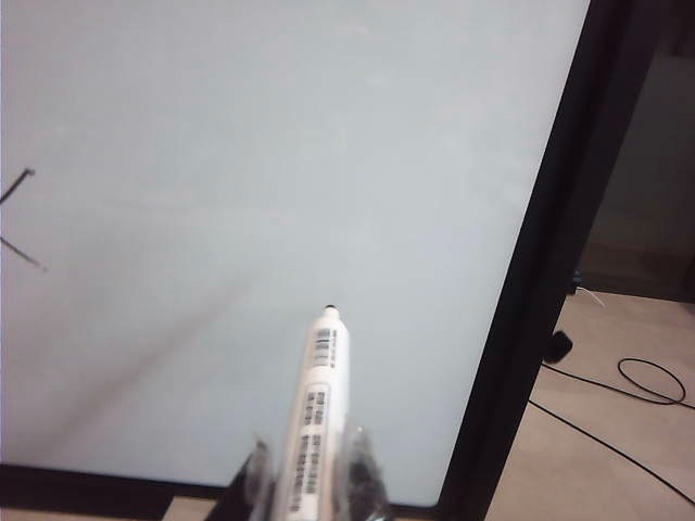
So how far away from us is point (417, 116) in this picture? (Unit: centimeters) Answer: It's about 28.3 cm away.
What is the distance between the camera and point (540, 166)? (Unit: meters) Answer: 0.296 m, roughly.
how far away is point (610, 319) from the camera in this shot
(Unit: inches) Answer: Somewhere near 94.0 in.
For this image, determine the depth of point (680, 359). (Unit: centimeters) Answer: That's 214.7 cm.
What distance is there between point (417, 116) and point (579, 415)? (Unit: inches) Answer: Roughly 67.6 in in a straight line.
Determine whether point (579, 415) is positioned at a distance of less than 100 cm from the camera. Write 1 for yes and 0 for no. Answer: 0
